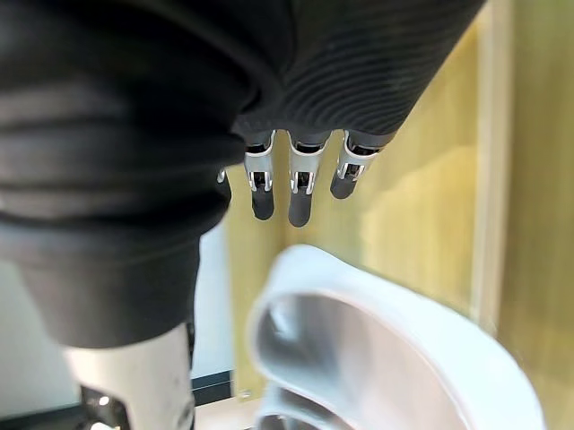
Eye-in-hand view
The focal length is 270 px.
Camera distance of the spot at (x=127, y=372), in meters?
Around 0.057 m.
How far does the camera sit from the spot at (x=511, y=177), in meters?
0.129 m from the camera.
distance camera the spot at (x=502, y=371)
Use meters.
It's roughly 0.125 m from the lens.
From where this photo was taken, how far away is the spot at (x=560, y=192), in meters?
0.131 m from the camera.
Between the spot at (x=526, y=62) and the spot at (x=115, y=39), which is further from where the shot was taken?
That would be the spot at (x=526, y=62).
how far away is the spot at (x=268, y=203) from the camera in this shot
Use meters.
0.158 m.
